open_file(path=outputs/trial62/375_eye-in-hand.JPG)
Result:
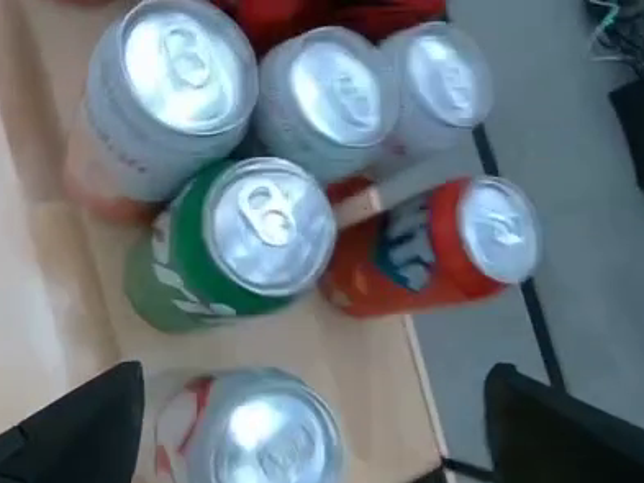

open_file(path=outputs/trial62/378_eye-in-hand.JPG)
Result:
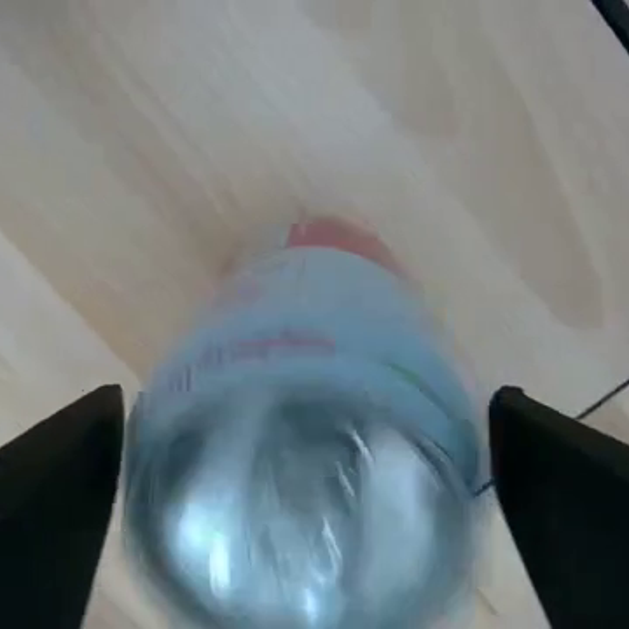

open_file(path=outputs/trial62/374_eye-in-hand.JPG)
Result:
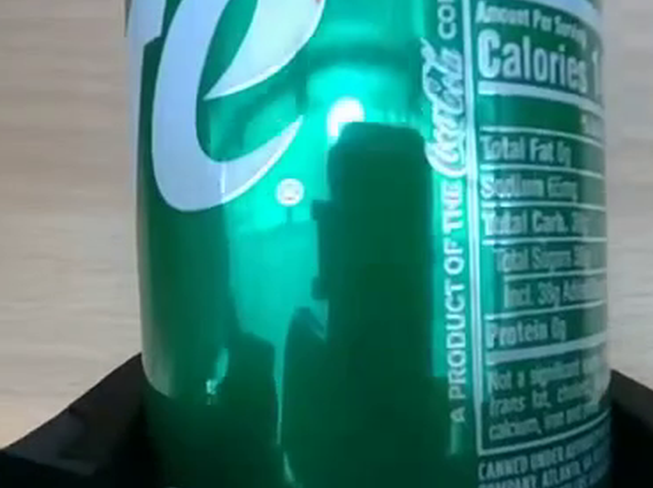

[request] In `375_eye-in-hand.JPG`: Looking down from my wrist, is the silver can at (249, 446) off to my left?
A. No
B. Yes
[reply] B
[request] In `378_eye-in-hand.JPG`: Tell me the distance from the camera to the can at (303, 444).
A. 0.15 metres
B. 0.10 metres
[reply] B
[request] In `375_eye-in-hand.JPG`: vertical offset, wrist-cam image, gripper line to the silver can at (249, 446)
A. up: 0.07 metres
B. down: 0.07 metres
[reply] B
